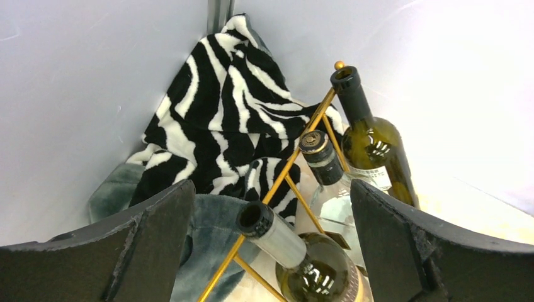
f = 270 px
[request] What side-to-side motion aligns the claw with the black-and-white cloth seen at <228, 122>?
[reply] 65 mm to the left
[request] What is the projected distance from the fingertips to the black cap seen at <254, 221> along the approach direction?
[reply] 10 mm
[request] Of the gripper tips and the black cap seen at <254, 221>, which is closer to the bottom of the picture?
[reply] the black cap seen at <254, 221>
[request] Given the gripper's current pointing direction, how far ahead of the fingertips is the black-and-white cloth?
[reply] 217 mm
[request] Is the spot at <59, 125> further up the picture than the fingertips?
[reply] yes
